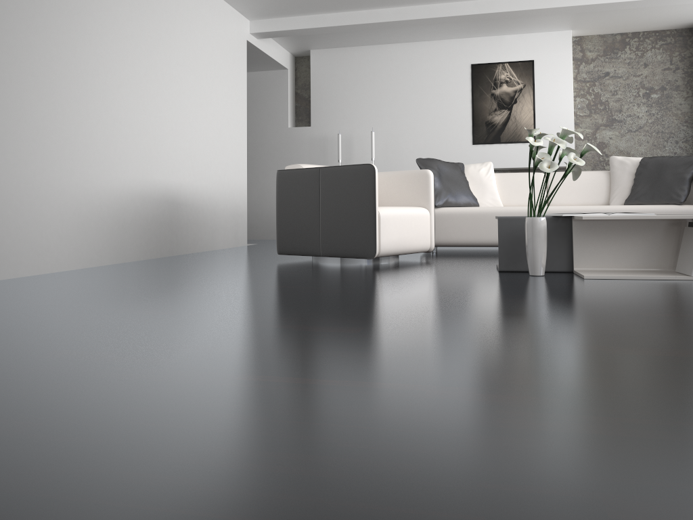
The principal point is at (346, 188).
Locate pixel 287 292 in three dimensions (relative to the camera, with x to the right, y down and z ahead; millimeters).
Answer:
(-254, 453, 2585)

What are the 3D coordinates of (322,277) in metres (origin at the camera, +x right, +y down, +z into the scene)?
(-0.13, 0.48, 3.17)

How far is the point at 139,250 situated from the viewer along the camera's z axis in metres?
4.48

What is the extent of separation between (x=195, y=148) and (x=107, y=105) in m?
1.29

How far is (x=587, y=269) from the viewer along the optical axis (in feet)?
10.7

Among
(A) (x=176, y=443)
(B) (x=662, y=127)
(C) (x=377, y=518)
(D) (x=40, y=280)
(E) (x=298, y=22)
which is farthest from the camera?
(B) (x=662, y=127)

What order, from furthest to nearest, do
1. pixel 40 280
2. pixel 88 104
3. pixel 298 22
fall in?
1. pixel 298 22
2. pixel 88 104
3. pixel 40 280

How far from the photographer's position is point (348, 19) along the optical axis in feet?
21.0

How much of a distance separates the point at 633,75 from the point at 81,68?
6.19 meters

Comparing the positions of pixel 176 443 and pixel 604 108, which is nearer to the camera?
pixel 176 443

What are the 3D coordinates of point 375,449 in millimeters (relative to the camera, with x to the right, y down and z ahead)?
(42, 379, 865)

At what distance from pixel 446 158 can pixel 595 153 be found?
181 centimetres

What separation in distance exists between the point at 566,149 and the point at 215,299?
197cm

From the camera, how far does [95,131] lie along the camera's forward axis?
401cm

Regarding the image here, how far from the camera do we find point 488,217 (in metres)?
4.88

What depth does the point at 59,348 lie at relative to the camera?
5.07 ft

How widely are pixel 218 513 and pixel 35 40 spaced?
350 centimetres

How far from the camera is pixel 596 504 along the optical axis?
70 cm

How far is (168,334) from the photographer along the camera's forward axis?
1716mm

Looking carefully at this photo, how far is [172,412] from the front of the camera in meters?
1.04

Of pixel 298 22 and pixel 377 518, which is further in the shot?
pixel 298 22

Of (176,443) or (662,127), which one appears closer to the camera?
(176,443)

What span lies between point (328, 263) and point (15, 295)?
1995mm
